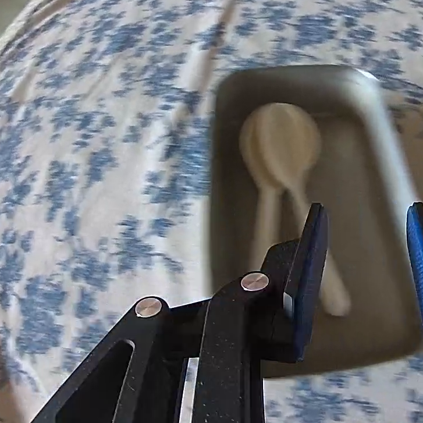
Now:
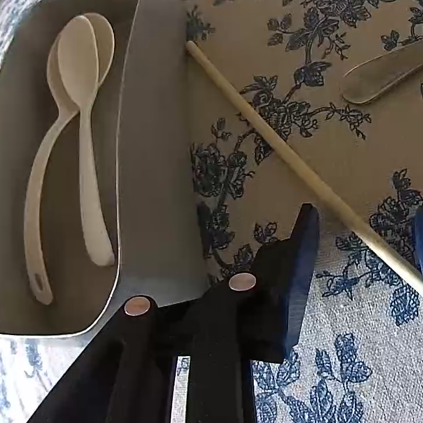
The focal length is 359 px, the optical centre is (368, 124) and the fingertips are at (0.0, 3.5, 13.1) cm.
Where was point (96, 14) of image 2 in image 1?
[300, 108]
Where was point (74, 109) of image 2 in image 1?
[279, 187]
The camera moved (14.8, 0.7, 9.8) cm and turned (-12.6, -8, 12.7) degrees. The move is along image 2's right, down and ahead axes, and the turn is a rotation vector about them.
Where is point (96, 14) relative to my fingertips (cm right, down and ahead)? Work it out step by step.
Match in image 1: (300, 108)
Lens distortion: too large to triangulate
Depth by eye: about 17.0 cm
Right of the camera: about -17.1 cm
Down from the camera: about -7.0 cm
From the fingertips = (right, down, depth) - fingertips = (-17.1, -7.0, 17.0) - (0.0, 3.5, 13.1) = (-17.1, -10.5, 3.9) cm
Between the fingers? no
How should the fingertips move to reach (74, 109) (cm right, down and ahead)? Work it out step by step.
Match in image 1: (279, 187)
Lens distortion: too large to triangulate
Depth by eye: about 15.5 cm
Right of the camera: about -16.9 cm
Down from the camera: about -0.9 cm
From the fingertips = (right, down, depth) - fingertips = (-16.9, -0.9, 15.5) - (0.0, 3.5, 13.1) = (-16.9, -4.4, 2.4) cm
Between the fingers? no
